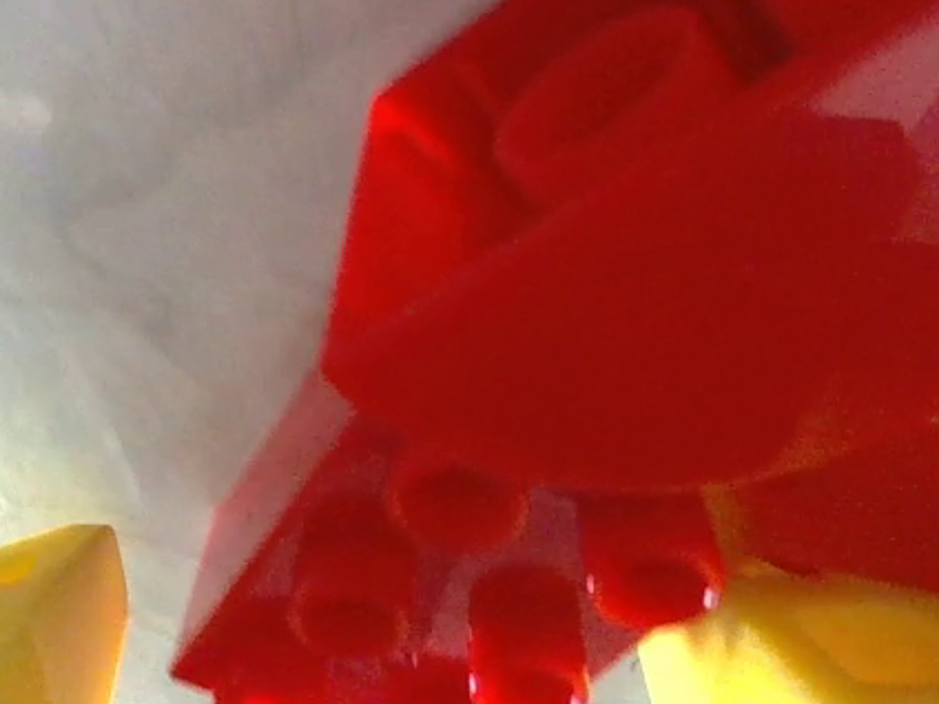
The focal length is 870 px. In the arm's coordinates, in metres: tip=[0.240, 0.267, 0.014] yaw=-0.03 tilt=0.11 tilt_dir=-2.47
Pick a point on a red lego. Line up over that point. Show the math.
Red lego: at (645, 346)
Spot straight below the gripper: (375, 568)
Gap right in the picture ≈ 0.017 m
Gap up in the picture ≈ 0.048 m
Picture right, in the arm's axes = (cos(yaw), sin(yaw)) = (cos(-0.03), sin(-0.03)) = (1.000, -0.030)
Picture up, in the arm's axes = (-sin(yaw), cos(yaw)) = (0.030, 1.000)
Move = gap right * picture right + gap up * picture up = 0.017 * (1.000, -0.030) + 0.048 * (0.030, 1.000) = (0.018, 0.047) m
Target = tip + move = (0.240, 0.267) + (0.018, 0.047) = (0.258, 0.314) m
Length of the move = sqrt(0.018^2 + 0.047^2) = 0.050 m
Lined up already (within 0.02 m)? 0.050 >= 0.02, so no
